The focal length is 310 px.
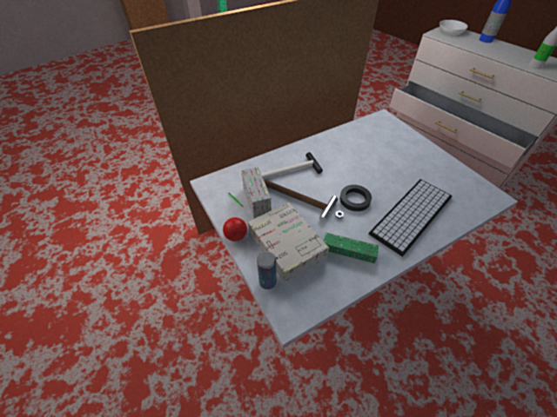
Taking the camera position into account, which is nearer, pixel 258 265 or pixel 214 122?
pixel 258 265

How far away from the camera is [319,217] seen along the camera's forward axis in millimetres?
1081

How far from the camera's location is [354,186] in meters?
1.167

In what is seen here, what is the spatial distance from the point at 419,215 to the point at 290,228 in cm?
46.5

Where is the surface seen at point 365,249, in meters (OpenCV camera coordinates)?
(0.270, 0.129, 0.969)

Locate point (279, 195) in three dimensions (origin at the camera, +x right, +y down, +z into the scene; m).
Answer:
(0.005, -0.047, 1.168)

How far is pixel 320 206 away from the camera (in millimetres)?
1108

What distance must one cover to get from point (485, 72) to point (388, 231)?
1.330 m

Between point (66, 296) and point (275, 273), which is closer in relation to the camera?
point (275, 273)

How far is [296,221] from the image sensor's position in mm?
1017

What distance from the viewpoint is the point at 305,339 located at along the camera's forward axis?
1416 mm

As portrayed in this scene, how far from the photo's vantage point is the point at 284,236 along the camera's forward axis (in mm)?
977

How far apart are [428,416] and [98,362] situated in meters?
1.389

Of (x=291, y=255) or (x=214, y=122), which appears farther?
(x=214, y=122)

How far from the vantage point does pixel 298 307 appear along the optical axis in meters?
0.888

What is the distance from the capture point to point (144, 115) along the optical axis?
2573mm

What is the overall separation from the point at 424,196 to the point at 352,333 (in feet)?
2.338
